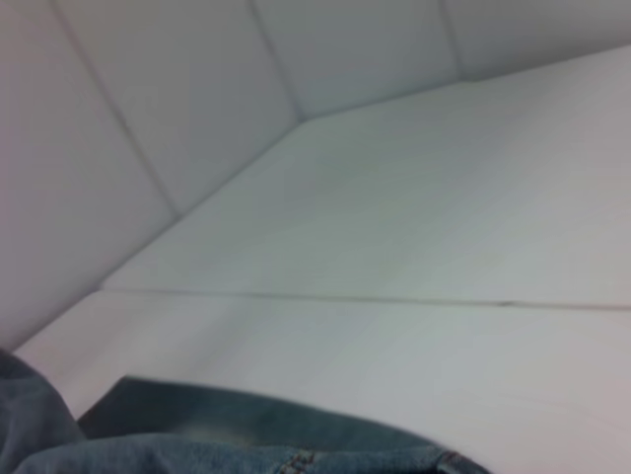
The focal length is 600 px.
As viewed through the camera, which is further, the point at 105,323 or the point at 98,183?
the point at 98,183

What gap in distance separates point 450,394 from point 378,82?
32.01 inches

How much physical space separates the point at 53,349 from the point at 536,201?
0.630 meters

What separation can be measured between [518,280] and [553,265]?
0.100ft

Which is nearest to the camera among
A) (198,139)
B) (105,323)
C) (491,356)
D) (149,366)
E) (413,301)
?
(491,356)

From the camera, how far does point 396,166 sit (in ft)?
2.734

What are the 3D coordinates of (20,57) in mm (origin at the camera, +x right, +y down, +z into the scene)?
(-434, -261, 870)

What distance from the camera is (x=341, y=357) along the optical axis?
1.655ft

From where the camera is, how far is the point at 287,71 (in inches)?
47.56

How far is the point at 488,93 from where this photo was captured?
935mm

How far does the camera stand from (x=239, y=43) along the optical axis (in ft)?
3.758

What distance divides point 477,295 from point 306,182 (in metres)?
0.494

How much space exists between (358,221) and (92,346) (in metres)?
0.368

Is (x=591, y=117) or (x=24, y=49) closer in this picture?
(x=591, y=117)

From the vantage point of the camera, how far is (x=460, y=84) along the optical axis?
1039 mm

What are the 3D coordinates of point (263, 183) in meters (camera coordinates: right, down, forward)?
(-0.100, -0.096, 1.039)

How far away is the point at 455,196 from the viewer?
0.674 m

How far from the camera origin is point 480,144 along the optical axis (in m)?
0.771

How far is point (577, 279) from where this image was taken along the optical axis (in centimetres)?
45.9

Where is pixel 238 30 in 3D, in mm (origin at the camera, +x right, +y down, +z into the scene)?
(-158, -396, 1143)

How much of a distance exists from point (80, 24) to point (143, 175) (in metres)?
0.248

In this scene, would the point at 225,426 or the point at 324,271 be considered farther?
the point at 324,271

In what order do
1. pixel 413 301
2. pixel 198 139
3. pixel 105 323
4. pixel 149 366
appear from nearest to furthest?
pixel 413 301 < pixel 149 366 < pixel 105 323 < pixel 198 139
